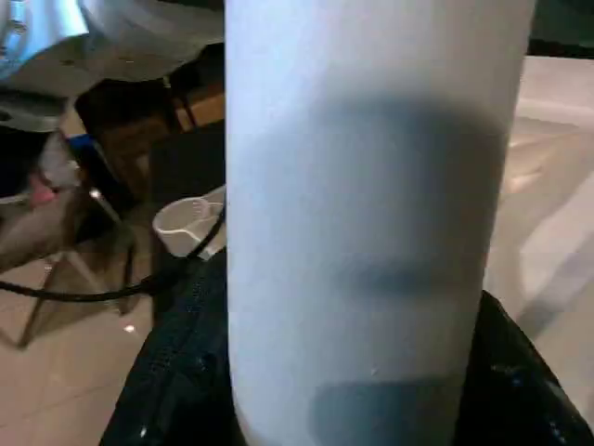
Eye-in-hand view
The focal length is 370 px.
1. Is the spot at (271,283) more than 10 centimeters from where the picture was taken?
nope
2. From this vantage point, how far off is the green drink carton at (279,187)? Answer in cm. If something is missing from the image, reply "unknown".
unknown
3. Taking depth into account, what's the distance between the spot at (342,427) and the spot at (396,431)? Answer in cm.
0.9
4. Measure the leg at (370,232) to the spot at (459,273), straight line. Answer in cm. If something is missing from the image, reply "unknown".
1.8
